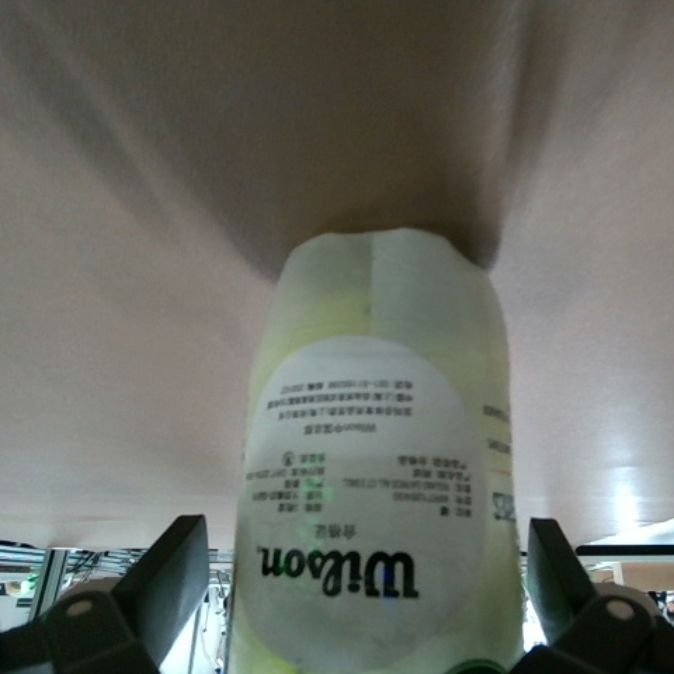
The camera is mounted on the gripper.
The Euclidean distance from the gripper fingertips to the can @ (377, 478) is 6 cm.
